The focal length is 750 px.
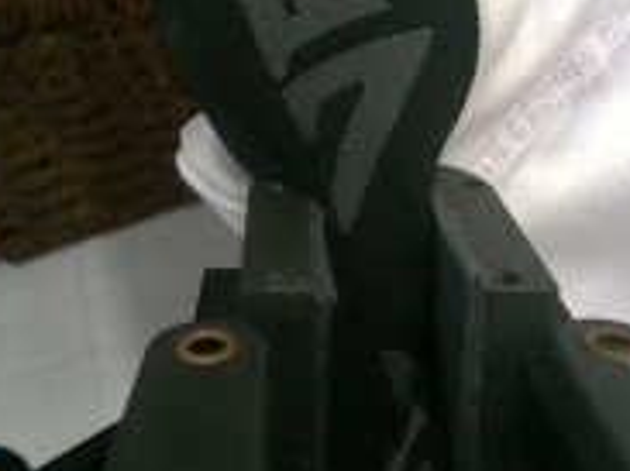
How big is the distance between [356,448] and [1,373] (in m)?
0.24

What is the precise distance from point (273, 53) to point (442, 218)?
2.5 centimetres

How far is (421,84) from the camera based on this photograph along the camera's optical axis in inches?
3.16

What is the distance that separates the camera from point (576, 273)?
0.20m

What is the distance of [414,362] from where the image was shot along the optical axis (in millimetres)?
81

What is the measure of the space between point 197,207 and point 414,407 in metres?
0.24

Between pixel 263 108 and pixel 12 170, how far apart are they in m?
0.22

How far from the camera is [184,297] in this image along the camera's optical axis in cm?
28.7

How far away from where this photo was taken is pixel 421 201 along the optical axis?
8.1 cm

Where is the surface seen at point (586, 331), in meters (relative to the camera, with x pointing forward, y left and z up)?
(0.071, -0.025, -0.009)

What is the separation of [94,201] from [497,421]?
24.3 centimetres

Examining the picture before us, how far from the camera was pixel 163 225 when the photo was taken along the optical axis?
0.31m

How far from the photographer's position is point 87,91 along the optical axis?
0.823ft

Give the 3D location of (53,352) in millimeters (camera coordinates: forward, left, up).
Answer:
(282, 98, -44)

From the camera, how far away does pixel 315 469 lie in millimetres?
75

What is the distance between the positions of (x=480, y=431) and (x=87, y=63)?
202 mm

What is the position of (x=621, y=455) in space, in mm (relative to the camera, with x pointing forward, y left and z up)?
(57, -22, -16)

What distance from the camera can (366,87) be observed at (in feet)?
0.26
